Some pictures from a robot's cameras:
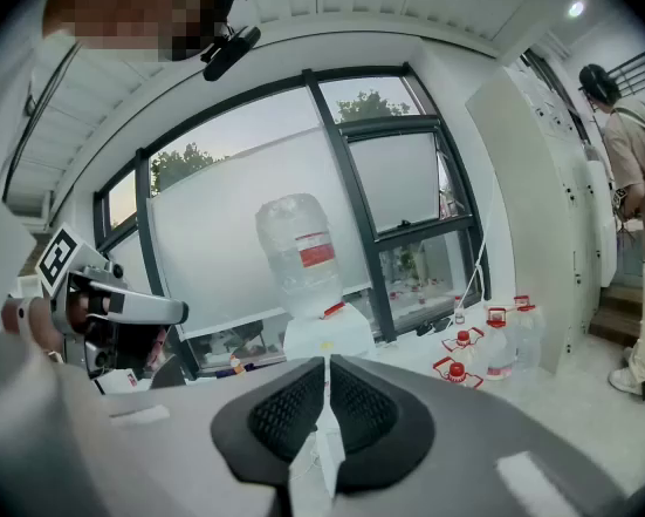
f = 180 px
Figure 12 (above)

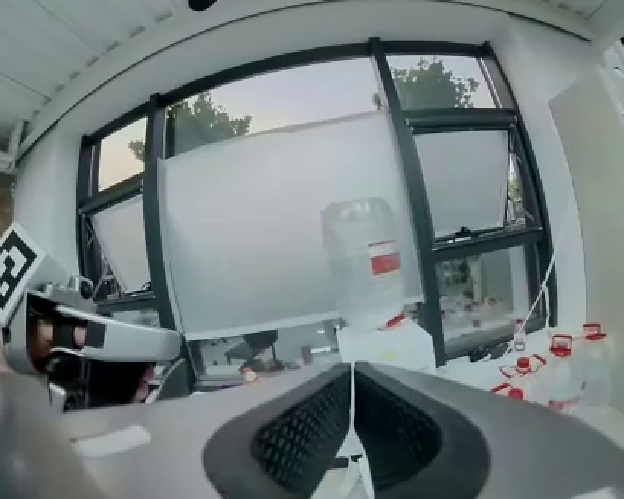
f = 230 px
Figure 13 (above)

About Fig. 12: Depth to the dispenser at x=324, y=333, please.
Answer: I'd say 21.2 inches.
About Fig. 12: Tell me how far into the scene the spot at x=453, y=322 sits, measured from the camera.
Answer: Around 40.5 inches.
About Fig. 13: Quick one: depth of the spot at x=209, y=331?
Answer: It's about 57.1 inches away.
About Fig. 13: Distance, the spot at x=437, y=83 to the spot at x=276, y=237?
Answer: Roughly 61.8 inches.
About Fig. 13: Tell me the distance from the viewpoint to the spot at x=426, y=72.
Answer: Depth: 51.4 inches.
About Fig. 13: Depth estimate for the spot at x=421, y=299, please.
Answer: 48.4 inches from the camera.
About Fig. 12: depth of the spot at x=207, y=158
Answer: Around 46.5 inches.
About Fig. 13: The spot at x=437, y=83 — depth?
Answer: Its depth is about 51.1 inches.
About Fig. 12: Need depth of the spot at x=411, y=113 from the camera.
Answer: 47.9 inches, roughly.
